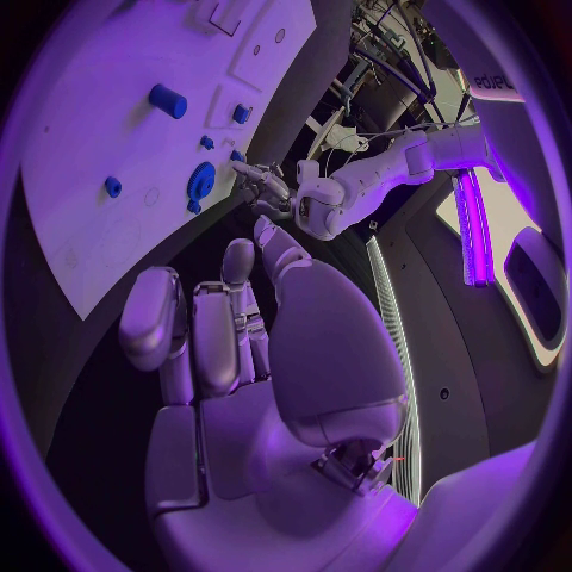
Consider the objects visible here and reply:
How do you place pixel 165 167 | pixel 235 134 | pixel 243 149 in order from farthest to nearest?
pixel 243 149 > pixel 235 134 > pixel 165 167

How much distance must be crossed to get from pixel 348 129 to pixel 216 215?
5.168 ft

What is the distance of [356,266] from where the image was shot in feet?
6.645

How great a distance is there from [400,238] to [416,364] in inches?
61.78

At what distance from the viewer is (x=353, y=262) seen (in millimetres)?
2005

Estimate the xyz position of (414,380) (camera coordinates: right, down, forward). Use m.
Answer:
(1.213, 0.691, 1.073)

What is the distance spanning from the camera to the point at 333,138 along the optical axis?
1.294 m

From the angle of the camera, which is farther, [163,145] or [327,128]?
[327,128]

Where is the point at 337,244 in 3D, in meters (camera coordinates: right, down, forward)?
(0.718, -0.423, 1.944)

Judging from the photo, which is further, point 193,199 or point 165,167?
point 193,199

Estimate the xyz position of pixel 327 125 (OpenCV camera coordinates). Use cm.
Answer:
(42.5, -119.9, 117.4)

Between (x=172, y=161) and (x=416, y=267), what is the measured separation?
2.332m

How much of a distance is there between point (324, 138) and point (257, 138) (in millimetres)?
1418

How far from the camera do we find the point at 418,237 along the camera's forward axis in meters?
1.719

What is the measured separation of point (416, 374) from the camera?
42.51 inches

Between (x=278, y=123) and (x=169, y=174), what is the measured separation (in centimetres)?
33.9

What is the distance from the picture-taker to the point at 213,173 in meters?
0.240

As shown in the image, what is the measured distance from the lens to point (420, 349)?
3.804ft

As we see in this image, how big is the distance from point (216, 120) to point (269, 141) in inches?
11.36

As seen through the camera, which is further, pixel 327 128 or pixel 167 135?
pixel 327 128

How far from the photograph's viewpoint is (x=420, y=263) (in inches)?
61.29

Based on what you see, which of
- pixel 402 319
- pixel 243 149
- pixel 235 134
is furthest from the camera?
pixel 402 319

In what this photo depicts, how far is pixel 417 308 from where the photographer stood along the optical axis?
4.499 feet
